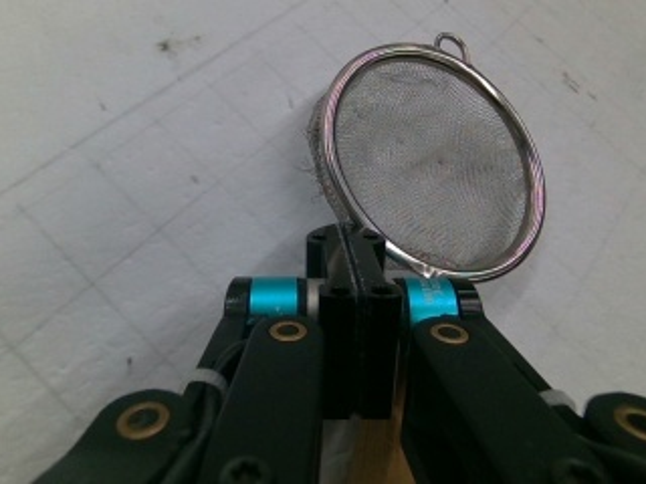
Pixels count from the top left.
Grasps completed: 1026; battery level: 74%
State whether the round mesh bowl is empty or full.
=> The mesh bowl is empty.
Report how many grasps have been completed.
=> 1026 grasps have been completed.
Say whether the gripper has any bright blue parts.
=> Yes, the gripper has bright blue parts.
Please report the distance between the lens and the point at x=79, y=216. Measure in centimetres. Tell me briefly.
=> Somewhere near 10.2 cm.
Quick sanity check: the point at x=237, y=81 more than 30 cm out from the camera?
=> no
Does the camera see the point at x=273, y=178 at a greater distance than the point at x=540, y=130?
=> no
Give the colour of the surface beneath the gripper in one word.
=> White
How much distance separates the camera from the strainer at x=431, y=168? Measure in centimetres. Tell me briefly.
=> About 12.1 cm from the camera.
